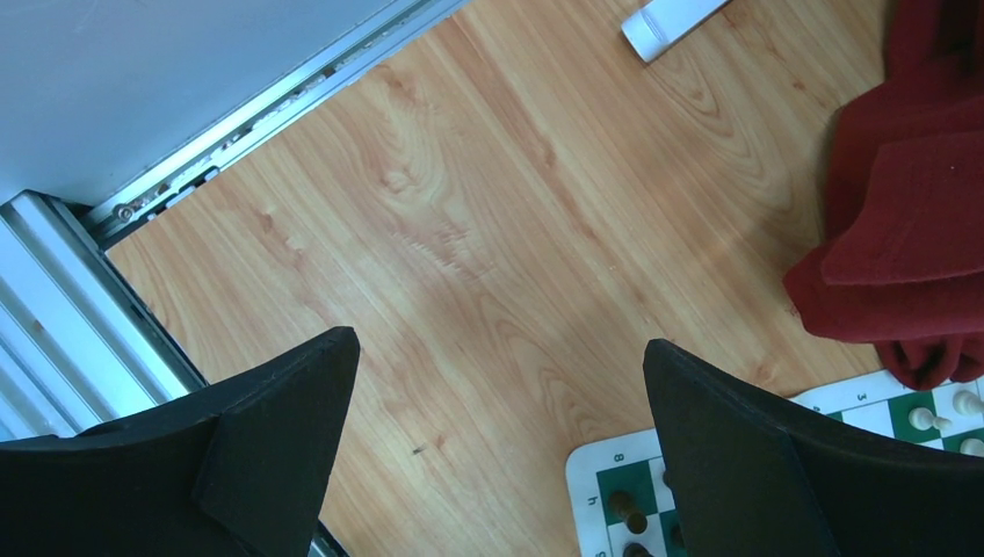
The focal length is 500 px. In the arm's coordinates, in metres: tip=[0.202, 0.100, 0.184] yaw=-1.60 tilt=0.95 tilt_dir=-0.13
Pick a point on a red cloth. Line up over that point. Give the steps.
Red cloth: pixel (883, 261)
Spot straight below the gripper: (465, 329)
Error right in the image ~ 0.144 m
Error up in the image ~ 0.031 m
Image right, in the arm's axes = (cos(yaw), sin(yaw)) = (cos(-1.60), sin(-1.60)) = (-0.029, -1.000)
Image up, in the arm's axes = (-sin(yaw), cos(yaw)) = (1.000, -0.029)
Move = error right * image right + error up * image up = 0.144 * (-0.029, -1.000) + 0.031 * (1.000, -0.029) = (0.027, -0.145) m
New position = tip + move = (0.202, 0.100) + (0.027, -0.145) = (0.229, -0.045) m
Distance to move = sqrt(0.027**2 + (-0.145)**2) = 0.147 m
Lined up already (within 0.02 m)? 0.147 >= 0.02, so no
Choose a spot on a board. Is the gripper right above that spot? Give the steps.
Board: pixel (616, 464)
Spot straight below the gripper: (465, 329)
Error right in the image ~ 0.103 m
Error up in the image ~ -0.088 m
Image right, in the arm's axes = (cos(yaw), sin(yaw)) = (cos(-1.60), sin(-1.60)) = (-0.029, -1.000)
Image up, in the arm's axes = (-sin(yaw), cos(yaw)) = (1.000, -0.029)
Move = error right * image right + error up * image up = 0.103 * (-0.029, -1.000) + (-0.088) * (1.000, -0.029) = (-0.091, -0.100) m
New position = tip + move = (0.202, 0.100) + (-0.091, -0.100) = (0.111, 0.000) m
Distance to move = sqrt((-0.091)**2 + (-0.100)**2) = 0.135 m
Lined up (within 0.02 m)? 0.135 >= 0.02, so no
